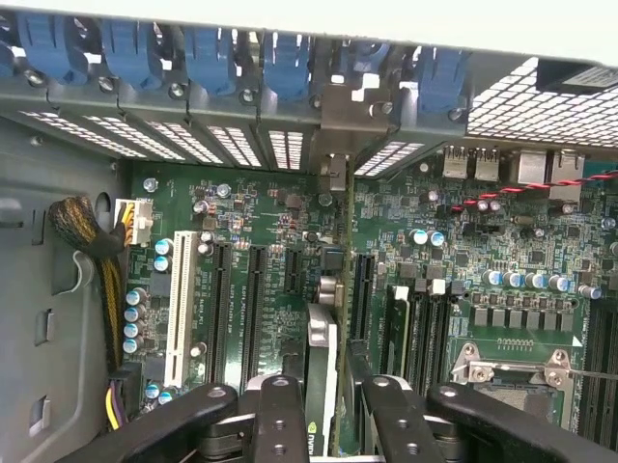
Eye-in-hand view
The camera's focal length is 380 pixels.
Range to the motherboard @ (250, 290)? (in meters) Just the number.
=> 0.218
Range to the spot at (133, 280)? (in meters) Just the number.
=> 0.218
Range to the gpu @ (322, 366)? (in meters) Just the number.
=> 0.144
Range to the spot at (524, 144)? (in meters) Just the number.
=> 0.188
